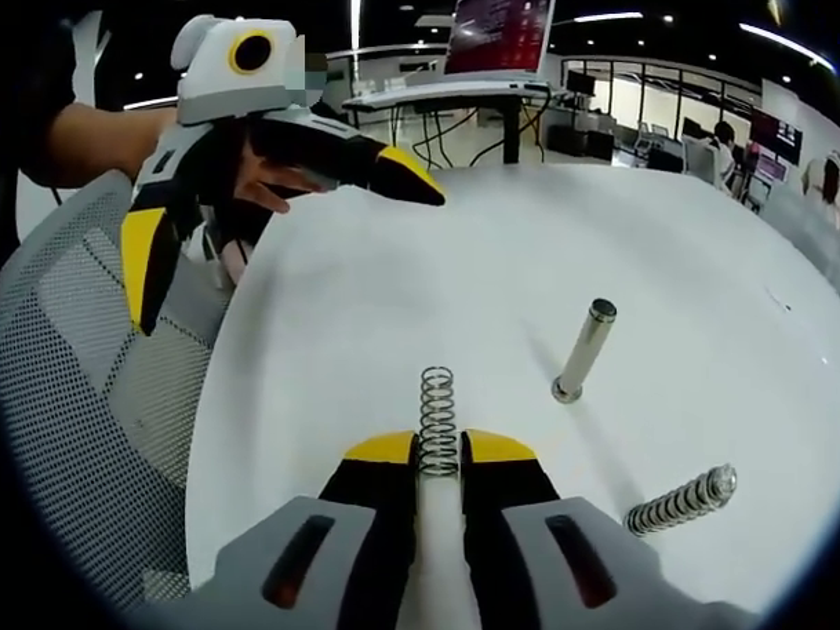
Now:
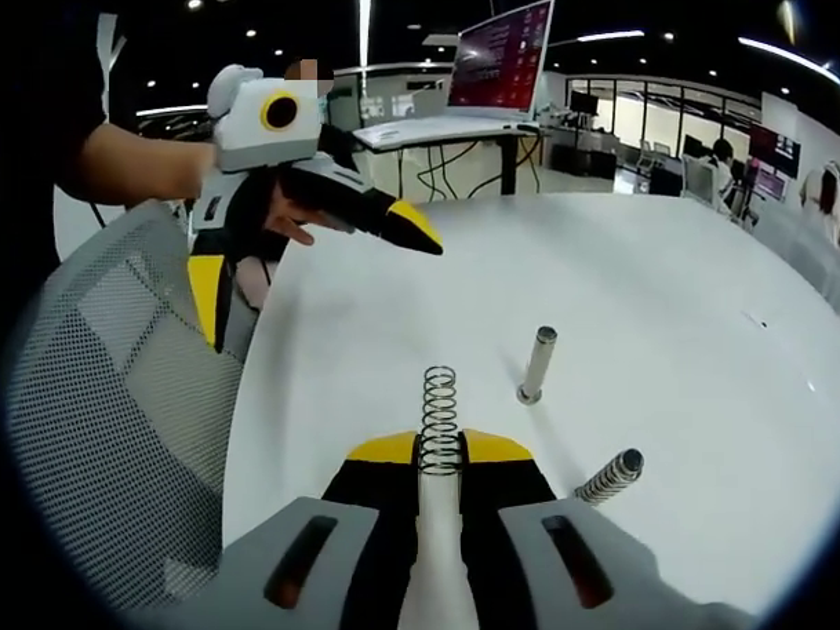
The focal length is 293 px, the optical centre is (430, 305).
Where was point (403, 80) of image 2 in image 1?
[395, 62]
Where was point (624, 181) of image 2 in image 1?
[621, 162]
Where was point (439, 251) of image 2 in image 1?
[441, 202]
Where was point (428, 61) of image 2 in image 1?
[421, 42]
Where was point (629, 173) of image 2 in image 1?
[627, 154]
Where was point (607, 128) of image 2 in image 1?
[604, 110]
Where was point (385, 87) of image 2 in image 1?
[377, 70]
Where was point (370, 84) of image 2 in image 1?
[362, 67]
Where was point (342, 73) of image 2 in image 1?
[334, 57]
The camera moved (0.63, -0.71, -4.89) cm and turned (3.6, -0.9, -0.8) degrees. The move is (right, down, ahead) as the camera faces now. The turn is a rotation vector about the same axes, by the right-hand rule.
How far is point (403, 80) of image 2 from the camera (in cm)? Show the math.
Match in image 1: (395, 62)
Lens distortion: too large to triangulate
Estimated depth ≈ 431.3 cm
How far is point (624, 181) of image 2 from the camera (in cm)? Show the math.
Match in image 1: (621, 162)
Lens distortion: too large to triangulate
Estimated depth ≈ 390.2 cm
